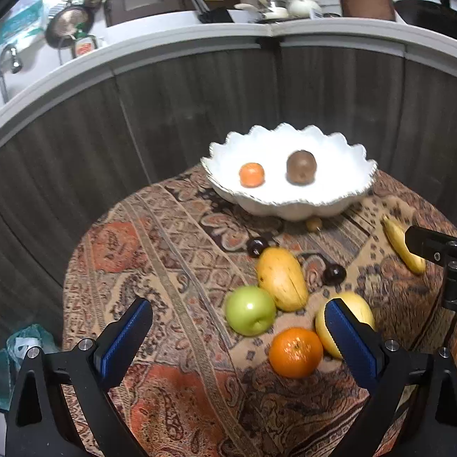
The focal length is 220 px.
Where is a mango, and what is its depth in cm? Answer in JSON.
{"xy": [282, 278], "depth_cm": 21.1}
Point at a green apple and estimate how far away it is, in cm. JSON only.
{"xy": [250, 309], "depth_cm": 18.3}
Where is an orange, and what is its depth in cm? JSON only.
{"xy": [295, 352], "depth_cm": 15.3}
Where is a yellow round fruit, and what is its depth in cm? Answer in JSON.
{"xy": [363, 309], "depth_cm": 15.5}
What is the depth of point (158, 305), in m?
0.23
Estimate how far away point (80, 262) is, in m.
0.29
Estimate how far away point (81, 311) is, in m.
0.23
